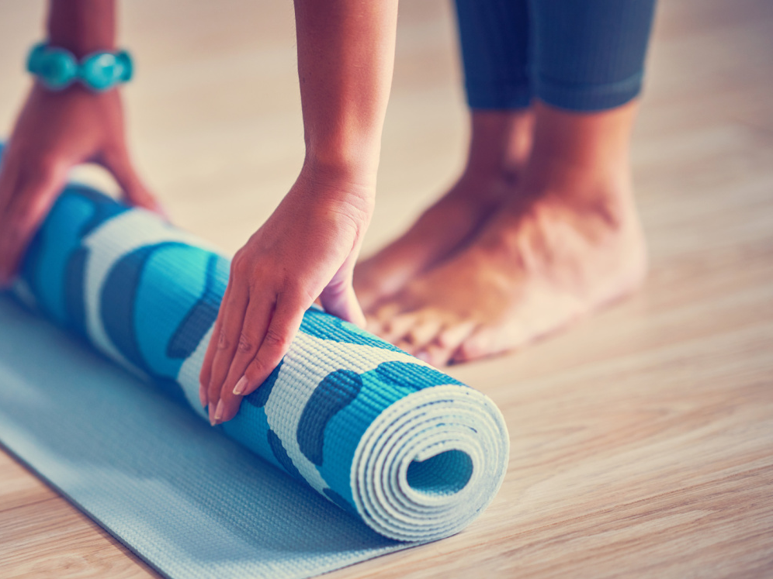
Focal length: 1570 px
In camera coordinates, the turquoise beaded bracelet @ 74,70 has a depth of 1254mm.
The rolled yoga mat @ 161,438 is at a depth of 1082mm.
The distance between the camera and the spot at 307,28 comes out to 970mm.
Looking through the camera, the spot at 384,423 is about 929mm away.
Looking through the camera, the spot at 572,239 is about 1224mm away.
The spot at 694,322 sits 1197mm from the camera.
